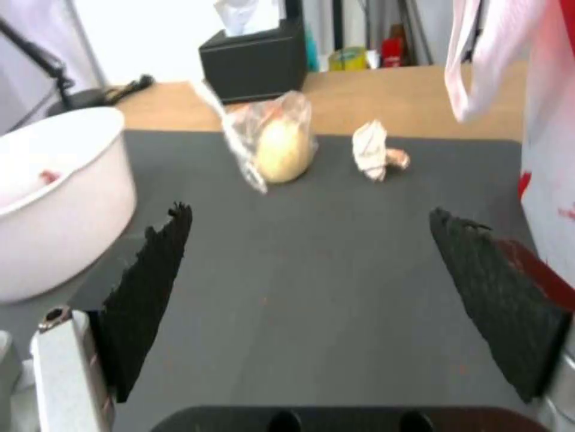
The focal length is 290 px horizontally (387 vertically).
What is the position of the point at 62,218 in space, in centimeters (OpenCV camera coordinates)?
(-24.7, 0.3, 31.6)

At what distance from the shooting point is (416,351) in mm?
228

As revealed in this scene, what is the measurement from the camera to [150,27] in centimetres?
79.9

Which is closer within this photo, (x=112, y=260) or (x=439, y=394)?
(x=112, y=260)

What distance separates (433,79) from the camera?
538 millimetres

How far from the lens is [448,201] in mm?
328

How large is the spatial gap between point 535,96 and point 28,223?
44.3 centimetres

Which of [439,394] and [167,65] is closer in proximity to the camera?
[439,394]

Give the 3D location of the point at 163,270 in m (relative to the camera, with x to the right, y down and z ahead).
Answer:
(-0.043, 0.014, 0.101)

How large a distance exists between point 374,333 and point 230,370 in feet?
0.396

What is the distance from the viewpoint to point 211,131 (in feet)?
1.788

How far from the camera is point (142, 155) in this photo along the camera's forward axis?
53.0cm

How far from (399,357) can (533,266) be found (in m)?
0.162

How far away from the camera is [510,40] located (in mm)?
128

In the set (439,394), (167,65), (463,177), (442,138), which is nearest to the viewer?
(439,394)

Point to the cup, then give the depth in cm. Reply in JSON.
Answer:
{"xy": [278, 147], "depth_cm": 37.2}

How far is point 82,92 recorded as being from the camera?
0.848 meters

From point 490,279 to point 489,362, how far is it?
16.8cm
